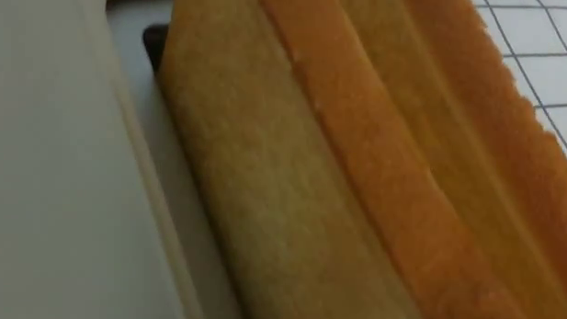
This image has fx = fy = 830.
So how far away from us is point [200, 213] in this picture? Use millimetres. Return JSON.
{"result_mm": 161}
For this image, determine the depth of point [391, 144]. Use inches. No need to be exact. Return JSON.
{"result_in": 5}
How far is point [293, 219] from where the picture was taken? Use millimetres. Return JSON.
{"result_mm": 135}
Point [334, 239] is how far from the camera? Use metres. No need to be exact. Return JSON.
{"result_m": 0.13}
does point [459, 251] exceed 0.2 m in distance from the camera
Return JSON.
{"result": false}
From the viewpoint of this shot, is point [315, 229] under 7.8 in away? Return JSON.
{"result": true}
